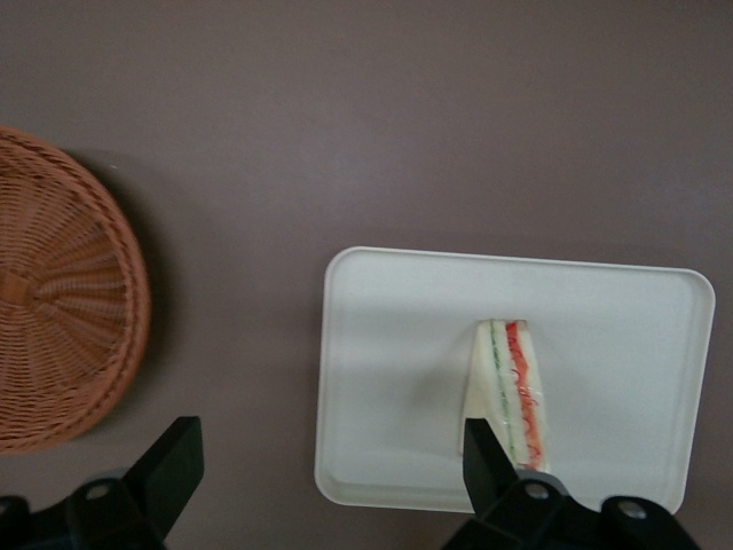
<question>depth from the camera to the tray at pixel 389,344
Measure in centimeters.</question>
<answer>Roughly 44.1cm from the viewpoint.</answer>
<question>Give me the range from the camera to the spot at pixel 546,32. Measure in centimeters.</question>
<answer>Maybe 40.8cm.</answer>
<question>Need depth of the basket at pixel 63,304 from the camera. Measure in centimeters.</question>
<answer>Depth: 42.5cm.</answer>
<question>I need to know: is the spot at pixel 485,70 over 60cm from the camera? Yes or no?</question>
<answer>no</answer>
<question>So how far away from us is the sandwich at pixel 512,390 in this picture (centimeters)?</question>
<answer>The sandwich at pixel 512,390 sits about 38.8cm away.</answer>
